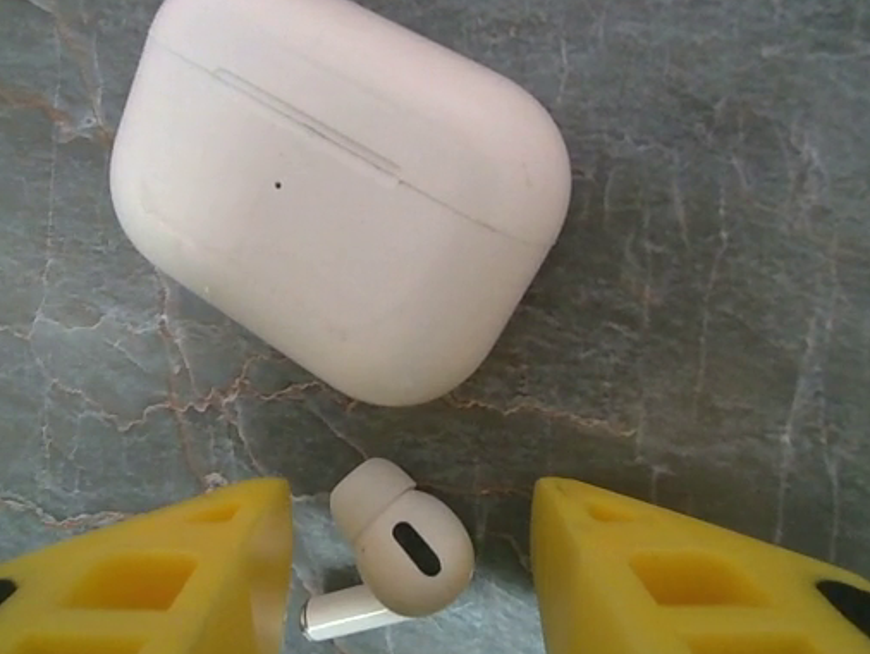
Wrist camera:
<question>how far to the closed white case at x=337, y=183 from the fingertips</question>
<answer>The gap is 0.047m.</answer>
